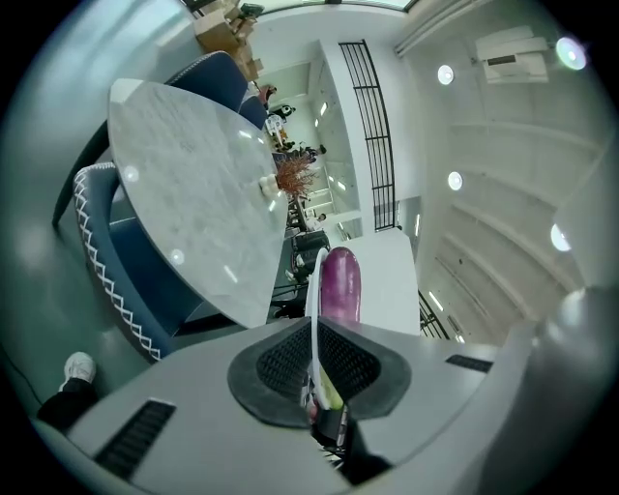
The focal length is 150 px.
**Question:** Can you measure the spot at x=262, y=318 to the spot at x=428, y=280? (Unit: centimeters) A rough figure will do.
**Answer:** approx 898 cm

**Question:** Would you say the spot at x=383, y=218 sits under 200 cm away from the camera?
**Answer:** No

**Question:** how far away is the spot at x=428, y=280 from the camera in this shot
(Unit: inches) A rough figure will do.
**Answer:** 256 in or so.

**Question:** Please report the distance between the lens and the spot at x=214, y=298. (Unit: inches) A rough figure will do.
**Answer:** 9 in from the camera.

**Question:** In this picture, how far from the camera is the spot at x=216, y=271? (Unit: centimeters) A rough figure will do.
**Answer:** Close to 26 cm.

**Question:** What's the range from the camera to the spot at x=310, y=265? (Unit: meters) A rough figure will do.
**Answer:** Maybe 3.47 m.

